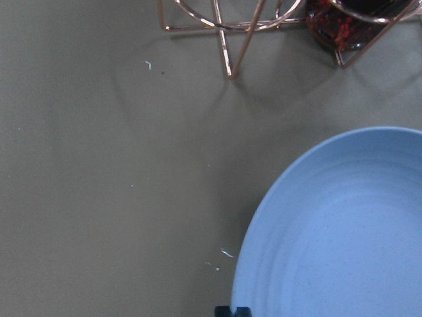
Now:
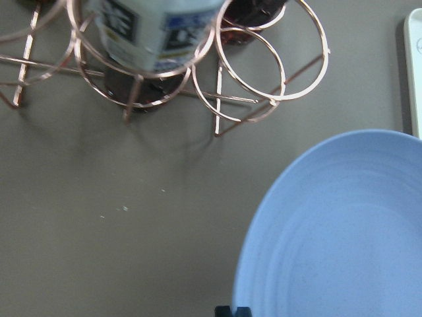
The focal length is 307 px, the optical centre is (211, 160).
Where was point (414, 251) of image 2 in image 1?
out of view
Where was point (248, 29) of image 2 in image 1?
out of view
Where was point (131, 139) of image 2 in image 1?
[353, 85]
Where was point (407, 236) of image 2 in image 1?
out of view
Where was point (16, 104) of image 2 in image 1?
[229, 75]
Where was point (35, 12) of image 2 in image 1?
out of view
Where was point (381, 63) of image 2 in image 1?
out of view
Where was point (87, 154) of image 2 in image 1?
[315, 112]
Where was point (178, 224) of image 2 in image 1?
out of view
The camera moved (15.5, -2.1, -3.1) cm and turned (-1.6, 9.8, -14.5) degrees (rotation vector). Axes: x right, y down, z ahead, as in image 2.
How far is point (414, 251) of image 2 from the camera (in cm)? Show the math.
Same point in image 1: out of view, so can't triangulate
Depth by eye ~ 21.2 cm
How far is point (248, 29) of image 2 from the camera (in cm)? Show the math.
Same point in image 1: out of view, so can't triangulate
Depth by eye ~ 27.7 cm
